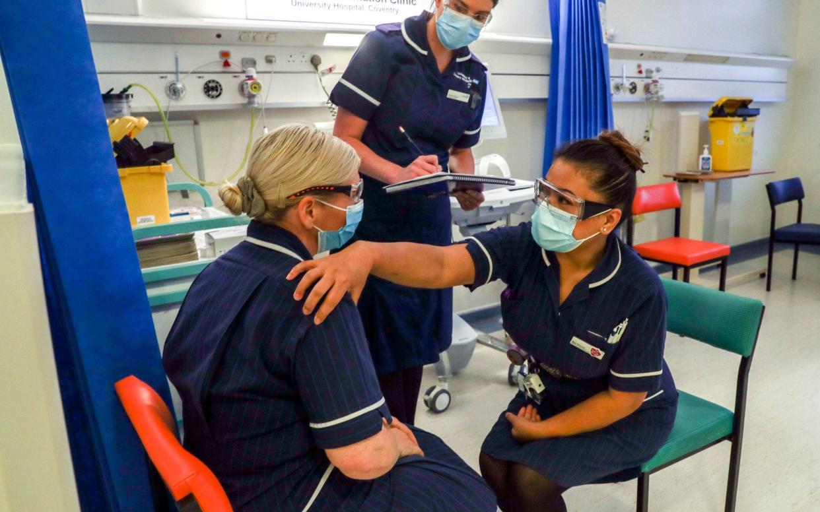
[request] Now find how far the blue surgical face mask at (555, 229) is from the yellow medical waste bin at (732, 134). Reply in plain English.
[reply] I'd say 8.7 ft.
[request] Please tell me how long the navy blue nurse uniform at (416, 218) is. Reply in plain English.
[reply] 2.8 ft.
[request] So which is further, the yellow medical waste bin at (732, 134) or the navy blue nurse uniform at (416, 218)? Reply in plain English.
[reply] That's the yellow medical waste bin.
